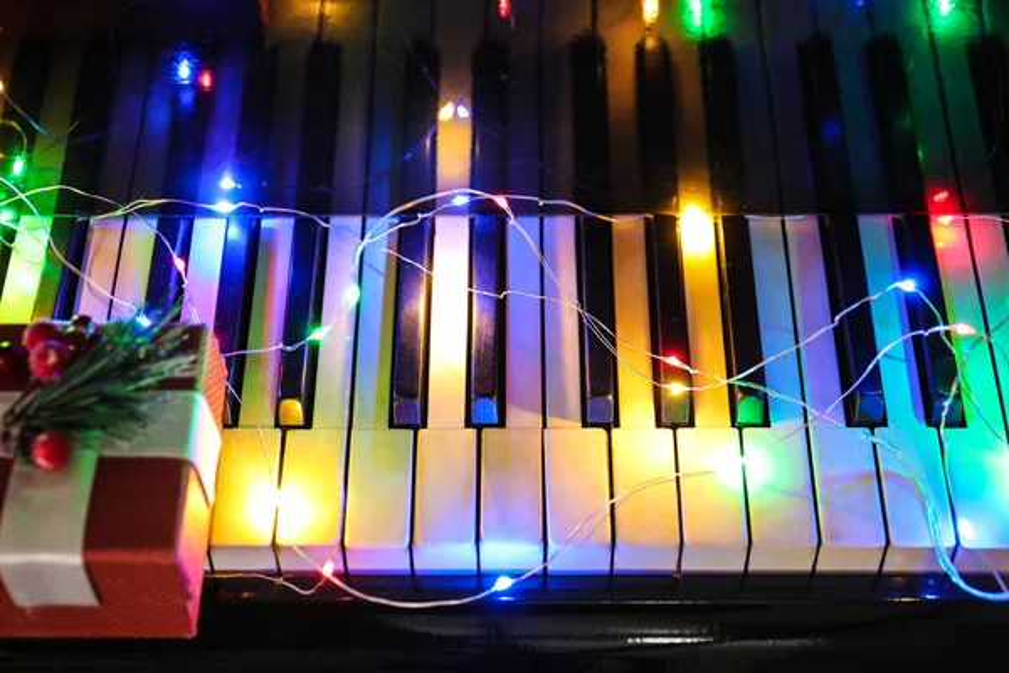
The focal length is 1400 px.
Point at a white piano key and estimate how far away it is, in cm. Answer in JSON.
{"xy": [829, 439], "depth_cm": 50.2}
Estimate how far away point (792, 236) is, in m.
0.54
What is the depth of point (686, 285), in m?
0.53
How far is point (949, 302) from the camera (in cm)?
52.7
